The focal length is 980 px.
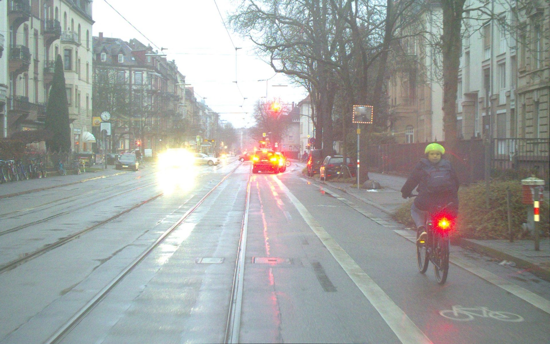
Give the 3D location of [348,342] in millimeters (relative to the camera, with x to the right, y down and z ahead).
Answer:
(622, 1428, 8110)

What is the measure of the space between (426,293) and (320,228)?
8944 millimetres

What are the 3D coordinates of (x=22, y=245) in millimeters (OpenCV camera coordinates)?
(-4094, 1250, 16030)

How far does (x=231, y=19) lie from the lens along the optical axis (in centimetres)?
5820

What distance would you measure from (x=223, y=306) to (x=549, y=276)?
4915mm

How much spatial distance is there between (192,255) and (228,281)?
2.70 metres

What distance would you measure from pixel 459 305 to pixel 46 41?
72167 millimetres

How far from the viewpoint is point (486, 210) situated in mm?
18342

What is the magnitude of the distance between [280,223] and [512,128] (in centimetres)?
3867

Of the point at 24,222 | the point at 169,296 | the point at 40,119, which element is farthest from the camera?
the point at 40,119

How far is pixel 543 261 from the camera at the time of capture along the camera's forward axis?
13.8 m

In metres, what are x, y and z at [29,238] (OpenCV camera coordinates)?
(-4.20, 1.20, 16.96)

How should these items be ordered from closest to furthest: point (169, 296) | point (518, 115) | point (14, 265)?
point (169, 296) → point (14, 265) → point (518, 115)

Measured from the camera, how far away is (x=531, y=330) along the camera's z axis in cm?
896

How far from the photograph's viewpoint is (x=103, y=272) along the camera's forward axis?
12.4m

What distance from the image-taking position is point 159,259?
1395 centimetres

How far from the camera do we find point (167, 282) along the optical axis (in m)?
11.5

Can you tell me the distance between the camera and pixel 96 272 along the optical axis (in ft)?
40.9

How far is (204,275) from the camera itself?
12255 millimetres

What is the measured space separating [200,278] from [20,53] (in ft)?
200

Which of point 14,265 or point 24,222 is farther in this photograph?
point 24,222

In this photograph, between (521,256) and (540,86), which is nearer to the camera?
(521,256)

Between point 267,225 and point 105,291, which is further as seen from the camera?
point 267,225
